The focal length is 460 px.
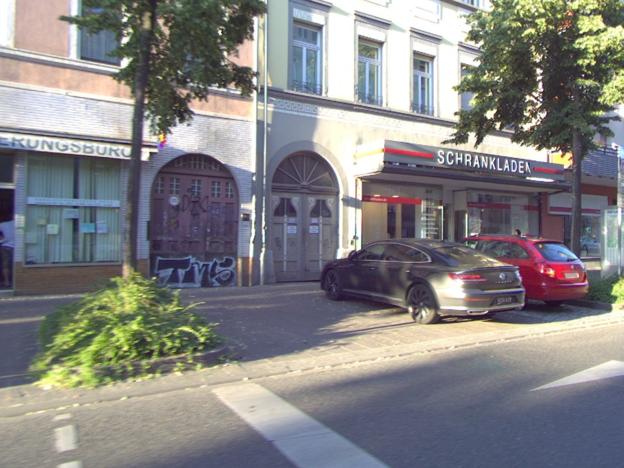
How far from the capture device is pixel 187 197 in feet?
40.2

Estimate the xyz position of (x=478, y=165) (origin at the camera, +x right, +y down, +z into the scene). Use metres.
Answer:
(5.60, -2.21, 15.55)

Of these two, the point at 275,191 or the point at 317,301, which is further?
the point at 275,191

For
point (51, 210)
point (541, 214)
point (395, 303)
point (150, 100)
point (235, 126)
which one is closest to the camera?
point (150, 100)

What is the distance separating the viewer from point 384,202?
59.5 ft

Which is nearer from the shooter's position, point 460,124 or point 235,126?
point 235,126

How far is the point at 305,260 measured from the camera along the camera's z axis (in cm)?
1418

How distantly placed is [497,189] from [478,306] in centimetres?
1186

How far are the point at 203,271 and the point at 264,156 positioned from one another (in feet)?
11.7

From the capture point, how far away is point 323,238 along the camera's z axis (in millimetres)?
14493

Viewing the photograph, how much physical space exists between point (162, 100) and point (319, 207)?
8.62 m

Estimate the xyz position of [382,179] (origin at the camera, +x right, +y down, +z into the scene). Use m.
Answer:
(2.31, -1.72, 15.22)

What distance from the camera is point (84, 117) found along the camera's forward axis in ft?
35.4

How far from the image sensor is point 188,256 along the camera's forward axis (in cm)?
1236

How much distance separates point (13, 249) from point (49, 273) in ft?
2.85

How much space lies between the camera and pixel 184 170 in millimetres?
12251

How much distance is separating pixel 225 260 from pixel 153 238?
78.6 inches

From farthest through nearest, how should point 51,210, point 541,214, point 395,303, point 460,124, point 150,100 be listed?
point 541,214
point 460,124
point 51,210
point 395,303
point 150,100

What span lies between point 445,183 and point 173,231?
9.78 metres

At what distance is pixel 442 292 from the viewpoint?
7.79 metres

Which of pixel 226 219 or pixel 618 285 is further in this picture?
pixel 226 219

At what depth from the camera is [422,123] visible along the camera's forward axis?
1618 cm

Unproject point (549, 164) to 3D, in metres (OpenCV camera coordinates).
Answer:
(9.05, -2.54, 17.55)
